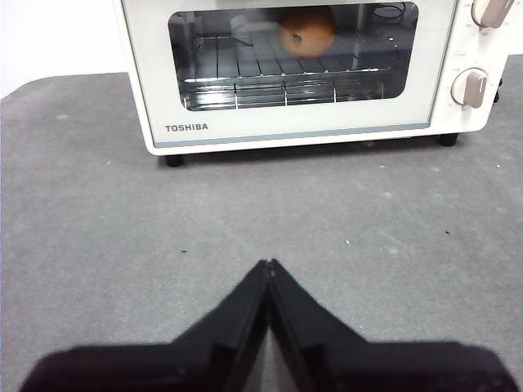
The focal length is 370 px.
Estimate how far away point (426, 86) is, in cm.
37.4
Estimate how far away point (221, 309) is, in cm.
9.3
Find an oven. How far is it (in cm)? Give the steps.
Position in the image: (422, 75)
Edges: (130, 77), (500, 77)
Size in pixels = 500 - 130 = 370 px
Actual size: about 35.6 cm
Depth = focal length * actual size / size in pixels = 370 * 35.6 / 370 = 35.6 cm
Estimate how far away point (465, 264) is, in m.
0.28
